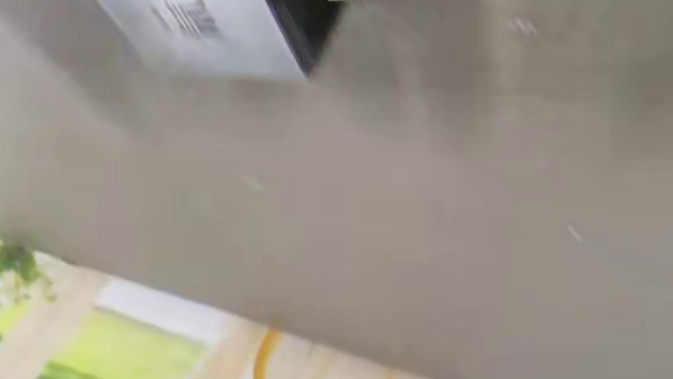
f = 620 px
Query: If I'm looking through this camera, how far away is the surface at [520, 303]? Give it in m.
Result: The surface at [520, 303] appears at a camera distance of 0.301 m.
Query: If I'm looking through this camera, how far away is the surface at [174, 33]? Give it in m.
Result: The surface at [174, 33] appears at a camera distance of 0.160 m.
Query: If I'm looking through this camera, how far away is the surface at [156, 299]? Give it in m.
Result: The surface at [156, 299] appears at a camera distance of 0.569 m.
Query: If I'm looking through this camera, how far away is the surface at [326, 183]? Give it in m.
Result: The surface at [326, 183] appears at a camera distance of 0.269 m.
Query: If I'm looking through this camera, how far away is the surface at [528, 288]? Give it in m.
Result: The surface at [528, 288] appears at a camera distance of 0.284 m.
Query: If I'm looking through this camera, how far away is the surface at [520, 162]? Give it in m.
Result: The surface at [520, 162] appears at a camera distance of 0.210 m.
